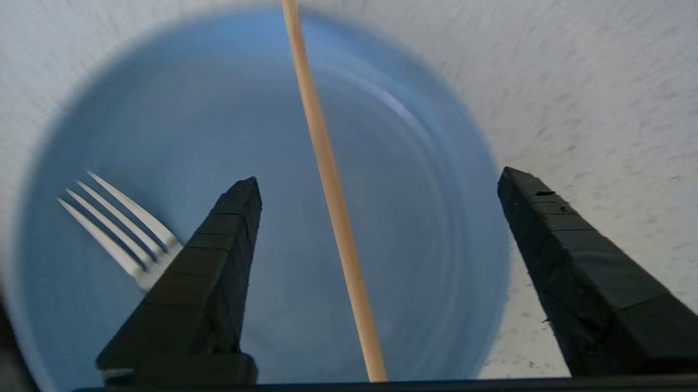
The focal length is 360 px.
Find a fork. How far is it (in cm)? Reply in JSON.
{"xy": [146, 267], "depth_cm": 17.0}
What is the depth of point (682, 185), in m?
0.182
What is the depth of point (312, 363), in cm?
16.7
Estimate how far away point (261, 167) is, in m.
0.181
